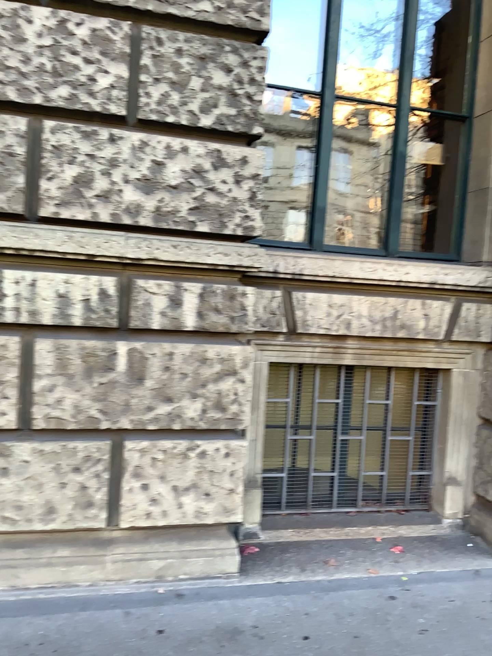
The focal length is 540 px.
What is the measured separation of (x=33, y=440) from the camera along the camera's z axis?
8.65 feet

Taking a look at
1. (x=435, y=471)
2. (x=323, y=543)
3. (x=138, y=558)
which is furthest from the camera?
(x=435, y=471)

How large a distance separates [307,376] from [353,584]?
121 cm

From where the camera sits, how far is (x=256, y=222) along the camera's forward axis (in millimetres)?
2846

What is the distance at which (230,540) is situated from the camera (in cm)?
296

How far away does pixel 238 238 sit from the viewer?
2.81 meters

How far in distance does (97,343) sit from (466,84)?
3.04m

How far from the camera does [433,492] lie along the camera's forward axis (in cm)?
365

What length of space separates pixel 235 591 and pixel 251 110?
2455 mm

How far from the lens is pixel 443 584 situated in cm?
296

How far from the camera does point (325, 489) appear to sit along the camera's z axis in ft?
11.8

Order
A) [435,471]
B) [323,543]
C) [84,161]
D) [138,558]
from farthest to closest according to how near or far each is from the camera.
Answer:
[435,471] → [323,543] → [138,558] → [84,161]

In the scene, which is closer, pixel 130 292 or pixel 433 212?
pixel 130 292

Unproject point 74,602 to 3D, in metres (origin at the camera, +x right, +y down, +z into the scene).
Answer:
(-0.81, 1.34, 2.59)

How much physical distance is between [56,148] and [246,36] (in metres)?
1.11

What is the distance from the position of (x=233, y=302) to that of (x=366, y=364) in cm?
116

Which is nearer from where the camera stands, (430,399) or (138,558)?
(138,558)

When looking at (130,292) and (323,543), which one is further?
(323,543)

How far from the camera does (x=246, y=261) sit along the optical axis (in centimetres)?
288

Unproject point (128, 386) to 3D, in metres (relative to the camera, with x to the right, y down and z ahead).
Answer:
(-0.58, 0.33, 2.72)

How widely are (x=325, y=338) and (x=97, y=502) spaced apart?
1.59 metres

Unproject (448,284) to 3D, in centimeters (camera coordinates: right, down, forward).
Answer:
(128, -23, 343)

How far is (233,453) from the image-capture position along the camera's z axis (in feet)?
9.44
